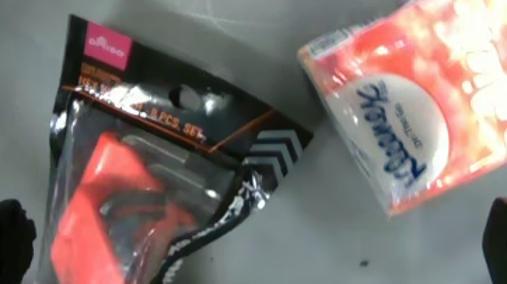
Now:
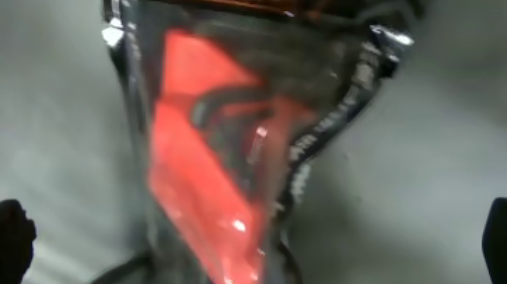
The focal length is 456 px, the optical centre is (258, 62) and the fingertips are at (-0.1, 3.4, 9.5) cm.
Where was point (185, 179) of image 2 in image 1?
[80, 255]
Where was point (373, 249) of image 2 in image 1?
out of view
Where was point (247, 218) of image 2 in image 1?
out of view
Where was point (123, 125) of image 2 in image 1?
[41, 194]
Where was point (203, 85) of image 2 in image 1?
[117, 183]
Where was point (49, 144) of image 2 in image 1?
out of view
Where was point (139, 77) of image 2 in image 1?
[68, 165]
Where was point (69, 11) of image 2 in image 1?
[26, 94]
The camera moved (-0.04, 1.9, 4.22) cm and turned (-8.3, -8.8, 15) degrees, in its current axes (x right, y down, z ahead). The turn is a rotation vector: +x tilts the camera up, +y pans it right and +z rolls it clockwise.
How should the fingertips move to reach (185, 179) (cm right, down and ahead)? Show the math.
In image 1: (80, 255)
Lens distortion: small, but the shift is too small to rely on once the turn is undone
Estimated depth ≈ 10.9 cm
Right of the camera = (x − centre x) × depth ÷ focal length = (185 − 258) × 10.9 ÷ 456 = -1.7 cm
Down from the camera = (y − centre y) × depth ÷ focal length = (179 − 62) × 10.9 ÷ 456 = 2.8 cm
From the fingertips = (right, down, depth) − fingertips = (-1.7, 2.8, 10.9) − (-0.1, 3.4, 9.5) = (-1.6, -0.6, 1.4) cm
Between the fingers? maybe
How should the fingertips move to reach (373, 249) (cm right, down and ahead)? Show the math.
In image 1: out of view, so can't triangulate
Estimated depth ≈ 13.9 cm
Right of the camera = (x − centre x) × depth ÷ focal length = (373 − 258) × 13.9 ÷ 456 = 3.5 cm
Down from the camera = (y − centre y) × depth ÷ focal length = (249 − 62) × 13.9 ÷ 456 = 5.7 cm
From the fingertips = (right, down, depth) − fingertips = (3.5, 5.7, 13.9) − (-0.1, 3.4, 9.5) = (3.6, 2.3, 4.4) cm
Between the fingers? no
